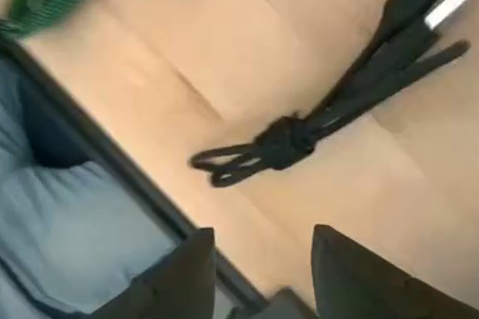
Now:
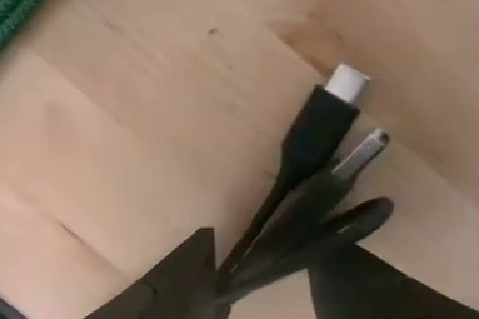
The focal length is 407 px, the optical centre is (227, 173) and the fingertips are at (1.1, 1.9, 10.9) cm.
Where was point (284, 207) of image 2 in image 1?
[378, 55]
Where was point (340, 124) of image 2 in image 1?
out of view
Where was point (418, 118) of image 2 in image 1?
out of view
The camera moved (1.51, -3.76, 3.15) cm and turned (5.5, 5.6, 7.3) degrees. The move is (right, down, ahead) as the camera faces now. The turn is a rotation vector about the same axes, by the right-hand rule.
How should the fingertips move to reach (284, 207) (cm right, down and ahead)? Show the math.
In image 1: (378, 55)
Lens distortion: small
Without the rotation = (378, 55) rotated by (-5.5, -5.6, -7.3) degrees = (318, 84)
Parallax in y = 84 - 207 = -123 px
Pixels from centre = 84 - 173 = -89 px
Depth = (focal length * move down - pixels from centre * move ahead) / parallax = (407 * (-3.76) - (-89) * 3.15) / (-123) = (-1530.32 - (-280.35)) / (-123) = -1249.97 / (-123) = 10.2 cm
Right of the camera = (x - centre x) * depth / focal length = (284 - 227) * 10.2 / 407 = 1.4 cm
Down from the camera = (y - centre y) * depth / focal length = (207 - 173) * 10.2 / 407 = 0.9 cm
Offset = (right, down, depth) - fingertips = (1.4, 0.9, 10.2) - (1.1, 1.9, 10.9) = (0.3, -1.0, -0.7) cm
If I closed now, would that point be between the fingertips? maybe
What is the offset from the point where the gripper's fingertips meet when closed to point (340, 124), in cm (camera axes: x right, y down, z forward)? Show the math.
In image 1: out of view, so can't triangulate
Depth by eye: about 9.0 cm
Right of the camera = (x - centre x) * depth / focal length = (340 - 227) * 9.0 / 407 = 2.5 cm
Down from the camera = (y - centre y) * depth / focal length = (124 - 173) * 9.0 / 407 = -1.1 cm
Offset = (right, down, depth) - fingertips = (2.5, -1.1, 9.0) - (1.1, 1.9, 10.9) = (1.4, -3.0, -1.9) cm
If I closed now, would that point be between the fingertips? no
